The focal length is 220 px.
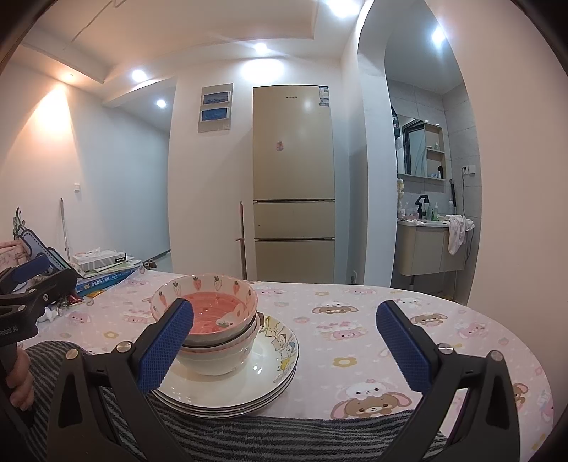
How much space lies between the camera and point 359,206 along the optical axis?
1.61 metres

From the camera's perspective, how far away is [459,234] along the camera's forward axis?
1.35 m

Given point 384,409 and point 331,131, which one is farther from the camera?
point 331,131

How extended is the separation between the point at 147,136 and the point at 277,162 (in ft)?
9.83

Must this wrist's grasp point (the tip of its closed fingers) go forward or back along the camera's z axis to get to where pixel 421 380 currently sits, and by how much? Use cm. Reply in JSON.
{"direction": "back", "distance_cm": 7.4}

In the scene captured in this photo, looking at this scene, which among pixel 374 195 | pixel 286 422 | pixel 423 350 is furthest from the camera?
pixel 374 195

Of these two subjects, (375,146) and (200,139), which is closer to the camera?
(375,146)

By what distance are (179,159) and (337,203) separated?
153.9cm

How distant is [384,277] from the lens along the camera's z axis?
151.5cm

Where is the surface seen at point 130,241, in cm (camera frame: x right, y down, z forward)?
(-230.4, 7.0, 271.8)

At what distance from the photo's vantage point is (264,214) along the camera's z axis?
1.39 metres

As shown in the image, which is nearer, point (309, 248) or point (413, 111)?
point (309, 248)

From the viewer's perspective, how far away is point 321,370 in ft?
0.85

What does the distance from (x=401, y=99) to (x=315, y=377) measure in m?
2.48

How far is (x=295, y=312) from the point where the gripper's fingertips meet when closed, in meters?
0.34

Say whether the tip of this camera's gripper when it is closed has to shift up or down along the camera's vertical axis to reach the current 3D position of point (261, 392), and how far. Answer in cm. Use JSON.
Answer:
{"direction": "down", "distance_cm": 14.4}

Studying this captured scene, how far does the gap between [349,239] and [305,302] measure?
1501 millimetres

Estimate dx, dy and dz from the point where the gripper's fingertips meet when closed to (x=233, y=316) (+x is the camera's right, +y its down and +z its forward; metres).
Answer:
(-0.066, 0.066, 0.137)

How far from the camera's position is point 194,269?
1.96 meters

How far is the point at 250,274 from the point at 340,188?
107.2cm

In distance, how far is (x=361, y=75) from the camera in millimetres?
1269

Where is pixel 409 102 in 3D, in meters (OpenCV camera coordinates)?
(1.332, -1.415, 1.690)

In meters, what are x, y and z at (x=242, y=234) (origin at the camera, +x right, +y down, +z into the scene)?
(-0.313, -0.022, 1.683)

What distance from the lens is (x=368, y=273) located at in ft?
4.96

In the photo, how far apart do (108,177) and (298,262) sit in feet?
9.02

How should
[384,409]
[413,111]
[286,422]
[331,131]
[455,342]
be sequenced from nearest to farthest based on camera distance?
[286,422] → [384,409] → [455,342] → [331,131] → [413,111]

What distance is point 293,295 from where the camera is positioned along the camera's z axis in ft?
1.73
